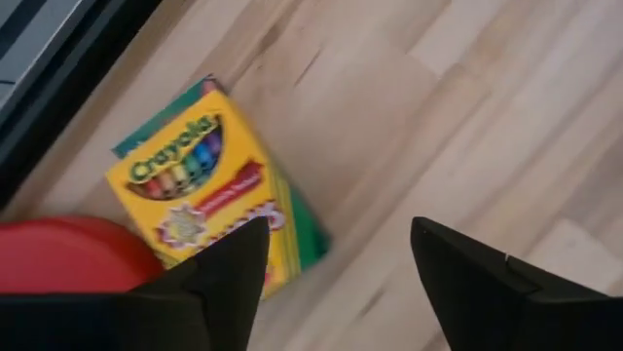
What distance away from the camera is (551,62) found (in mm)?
170

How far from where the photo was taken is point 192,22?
18.4 centimetres

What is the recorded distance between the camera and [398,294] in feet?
0.565

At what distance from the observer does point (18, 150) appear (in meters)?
0.175

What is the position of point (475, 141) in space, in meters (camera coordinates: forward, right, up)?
(0.172, 0.088, 0.020)

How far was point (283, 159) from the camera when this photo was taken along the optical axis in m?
0.178

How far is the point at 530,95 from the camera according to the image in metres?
0.170

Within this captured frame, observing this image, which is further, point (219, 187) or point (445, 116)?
point (445, 116)

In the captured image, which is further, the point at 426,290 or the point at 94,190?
the point at 94,190

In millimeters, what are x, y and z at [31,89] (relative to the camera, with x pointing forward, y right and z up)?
(172, -156, 49)

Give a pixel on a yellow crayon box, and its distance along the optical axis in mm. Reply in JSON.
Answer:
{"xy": [210, 195], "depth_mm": 151}

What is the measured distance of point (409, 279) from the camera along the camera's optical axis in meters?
0.172

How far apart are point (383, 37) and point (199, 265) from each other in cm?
15.8

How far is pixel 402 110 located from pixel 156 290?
0.151 m

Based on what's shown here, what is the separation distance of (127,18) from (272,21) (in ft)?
0.265

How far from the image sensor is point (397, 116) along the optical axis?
175mm

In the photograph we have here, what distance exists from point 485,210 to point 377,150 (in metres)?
0.067
